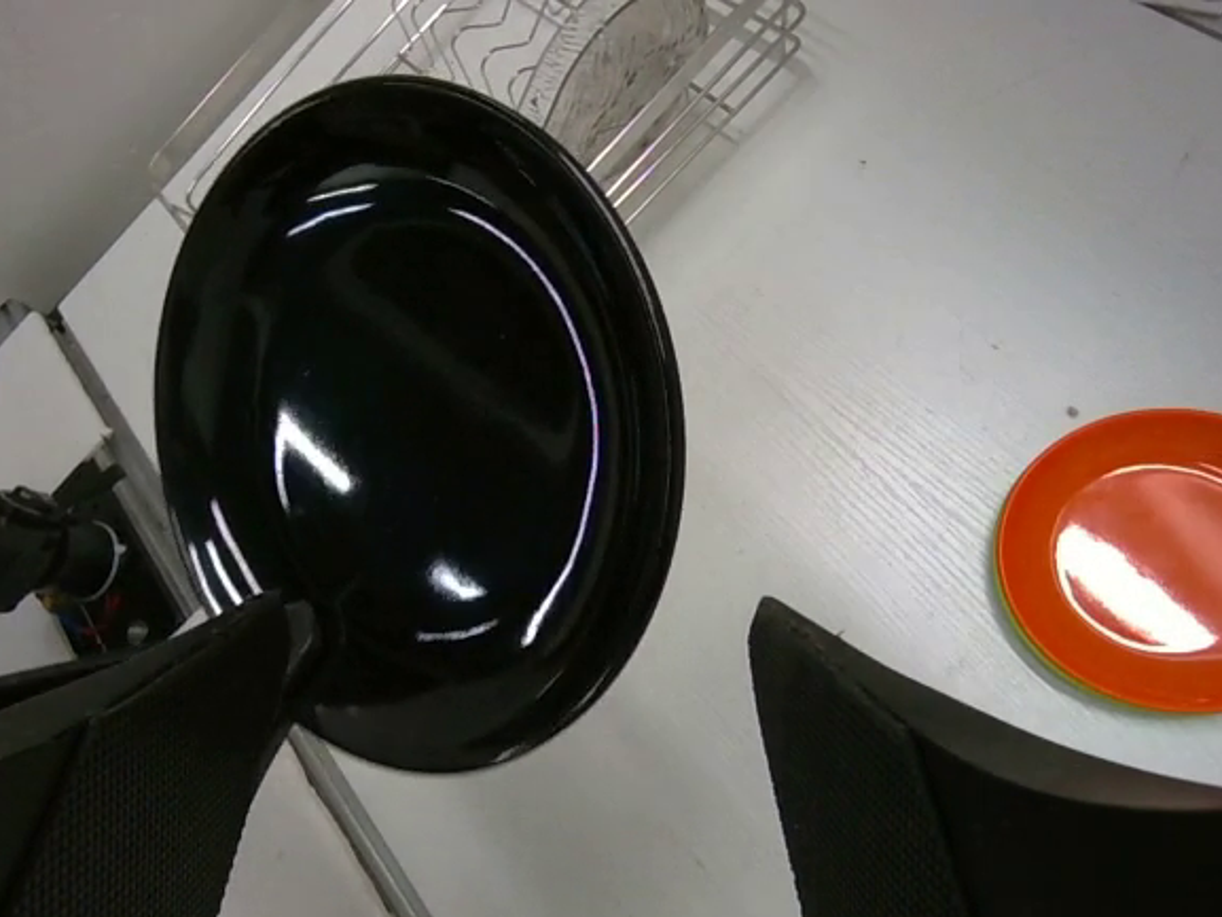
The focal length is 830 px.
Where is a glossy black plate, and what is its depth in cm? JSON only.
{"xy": [422, 422], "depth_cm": 19.4}
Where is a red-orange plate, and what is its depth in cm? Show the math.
Position in the image: (1115, 524)
Edge pixels: (1112, 418), (1112, 695)
Size in pixels = 695 - 418 = 277 px
Actual size ≈ 14.4 cm
Depth = focal length * actual size / size in pixels = 830 * 14.4 / 277 = 43.1 cm
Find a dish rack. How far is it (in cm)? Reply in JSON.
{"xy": [479, 43], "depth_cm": 67.7}
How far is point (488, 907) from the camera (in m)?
0.506
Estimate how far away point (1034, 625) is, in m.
0.425
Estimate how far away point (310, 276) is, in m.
0.197
